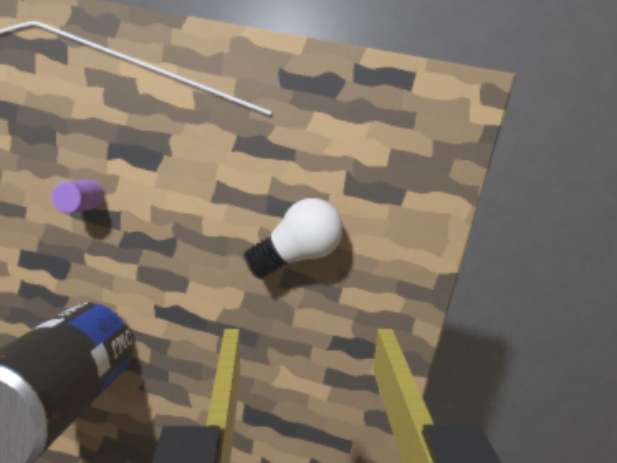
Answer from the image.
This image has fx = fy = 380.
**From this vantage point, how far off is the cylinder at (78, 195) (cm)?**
Roughly 28 cm.

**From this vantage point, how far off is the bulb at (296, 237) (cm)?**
Roughly 26 cm.

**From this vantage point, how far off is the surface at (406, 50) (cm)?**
Roughly 100 cm.

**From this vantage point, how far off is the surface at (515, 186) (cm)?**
Roughly 106 cm.

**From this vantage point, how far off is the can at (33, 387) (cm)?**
Roughly 23 cm.

